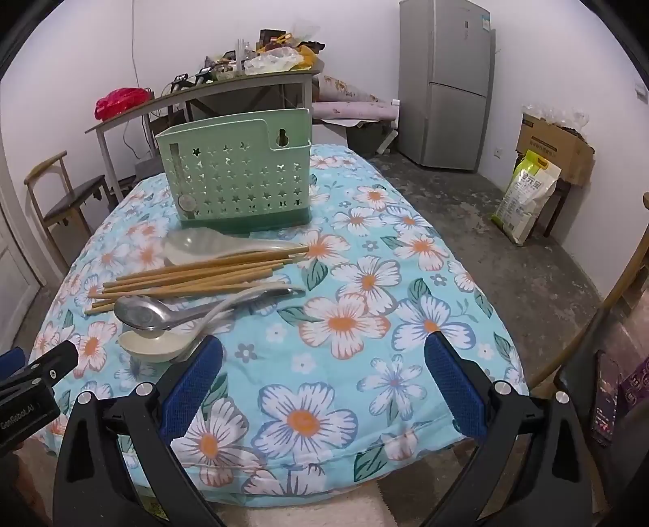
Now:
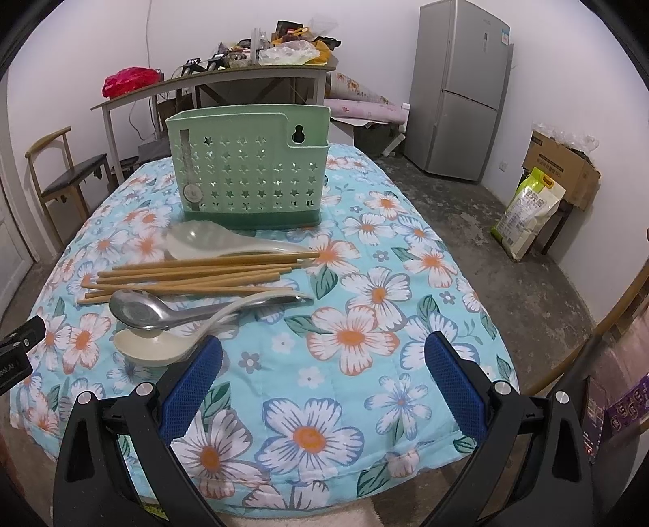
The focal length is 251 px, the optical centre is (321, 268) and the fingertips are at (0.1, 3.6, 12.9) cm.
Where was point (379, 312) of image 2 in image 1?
[369, 298]
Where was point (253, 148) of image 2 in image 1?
[238, 155]
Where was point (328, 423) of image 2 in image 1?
[321, 406]
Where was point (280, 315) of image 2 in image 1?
[273, 307]
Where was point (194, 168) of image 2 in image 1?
[186, 179]
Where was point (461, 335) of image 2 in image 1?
[454, 315]
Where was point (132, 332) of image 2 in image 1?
[136, 334]
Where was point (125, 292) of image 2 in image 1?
[128, 297]
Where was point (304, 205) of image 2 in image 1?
[293, 204]
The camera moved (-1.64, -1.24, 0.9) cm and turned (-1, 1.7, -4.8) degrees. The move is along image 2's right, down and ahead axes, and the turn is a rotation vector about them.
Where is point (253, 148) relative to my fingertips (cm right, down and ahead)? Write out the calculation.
In image 1: (238, 155)
Lens distortion: too large to triangulate
Depth ≈ 22.3 cm
Right of the camera ≈ -6.8 cm
Down from the camera ≈ -11.9 cm
Offset = (right, down, depth) − fingertips = (-6.8, -11.9, 22.3) − (0.1, 3.6, 12.9) = (-6.9, -15.5, 9.4) cm
Between the fingers? no
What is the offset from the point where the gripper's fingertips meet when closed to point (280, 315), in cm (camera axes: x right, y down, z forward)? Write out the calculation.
In image 1: (273, 307)
Lens distortion: small
Without the rotation = (273, 307) rotated by (1, -1.7, 4.8) degrees = (262, 298)
Disparity in x = 262 − 280 = -18 px
Pixels from centre = 262 − 321 = -59 px
Depth = (focal length × move right − pixels from centre × move ahead) / disparity = (251 × (-1.64) − (-59) × 0.9) / (-18) = (-411.64 − (-53.1)) / (-18) = -358.54 / (-18) = 19.9 cm
Right of the camera ≈ -3.4 cm
Down from the camera ≈ 3.9 cm
Offset = (right, down, depth) − fingertips = (-3.4, 3.9, 19.9) − (0.1, 3.6, 12.9) = (-3.5, 0.3, 7.0) cm
Between the fingers? no
